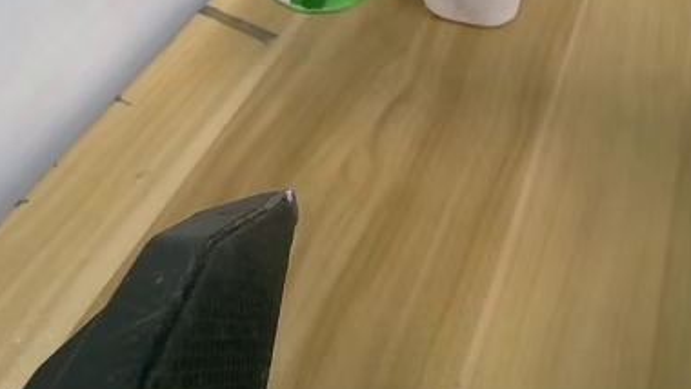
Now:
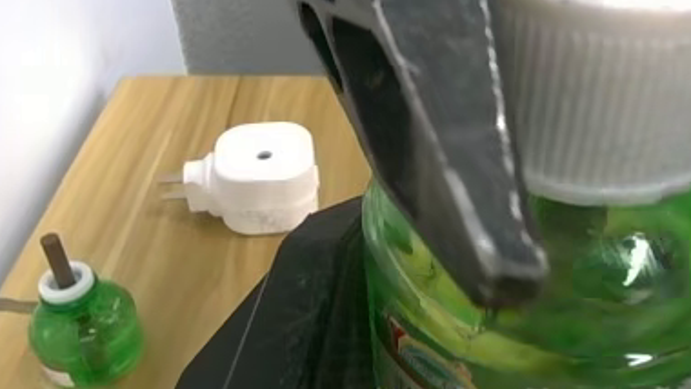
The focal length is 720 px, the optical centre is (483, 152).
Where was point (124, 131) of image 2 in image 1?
out of view
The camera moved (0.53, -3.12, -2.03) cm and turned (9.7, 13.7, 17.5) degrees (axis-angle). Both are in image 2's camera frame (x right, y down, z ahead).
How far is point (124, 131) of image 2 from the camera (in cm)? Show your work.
Same point in image 1: out of view, so can't triangulate
Estimated depth ≈ 48.6 cm
